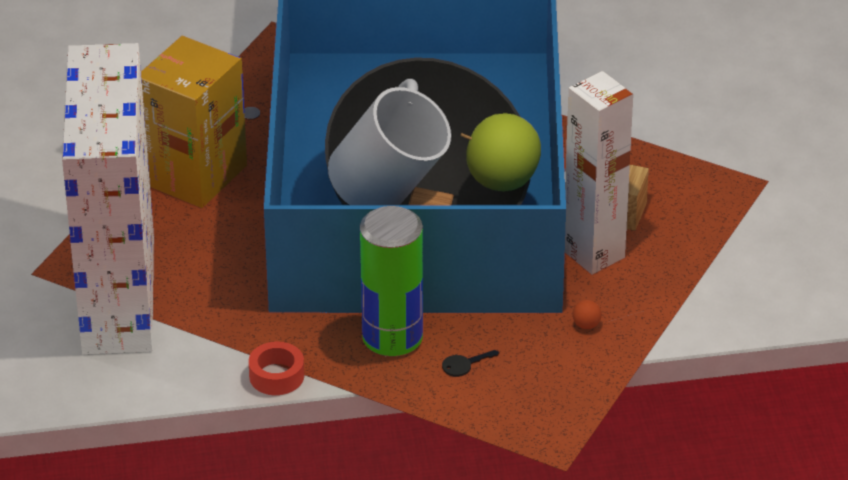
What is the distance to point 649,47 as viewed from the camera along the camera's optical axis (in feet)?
9.84

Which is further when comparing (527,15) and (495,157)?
(527,15)

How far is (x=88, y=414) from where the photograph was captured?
2.61 m

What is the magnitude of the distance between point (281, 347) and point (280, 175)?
22.6cm

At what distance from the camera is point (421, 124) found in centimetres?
270.4

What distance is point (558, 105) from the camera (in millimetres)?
2736

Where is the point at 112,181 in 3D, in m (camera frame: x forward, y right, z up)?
(2.539, -0.259, 0.049)

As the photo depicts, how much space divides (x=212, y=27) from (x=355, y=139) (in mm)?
407

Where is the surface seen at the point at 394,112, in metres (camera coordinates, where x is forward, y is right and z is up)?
(2.704, -0.026, 0.113)

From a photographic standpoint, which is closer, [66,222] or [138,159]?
[138,159]

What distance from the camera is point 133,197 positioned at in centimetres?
255.2

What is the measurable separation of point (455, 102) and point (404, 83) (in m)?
0.10

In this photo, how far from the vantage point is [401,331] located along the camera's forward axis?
2638 millimetres

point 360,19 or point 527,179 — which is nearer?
point 527,179

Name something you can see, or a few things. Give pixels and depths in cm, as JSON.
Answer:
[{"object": "box", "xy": [194, 120], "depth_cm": 274.8}, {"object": "mug", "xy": [390, 148], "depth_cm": 263.7}]

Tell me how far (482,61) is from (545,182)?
194 millimetres

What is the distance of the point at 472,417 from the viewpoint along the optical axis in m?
2.60

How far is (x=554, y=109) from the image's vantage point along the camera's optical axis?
109.06 inches
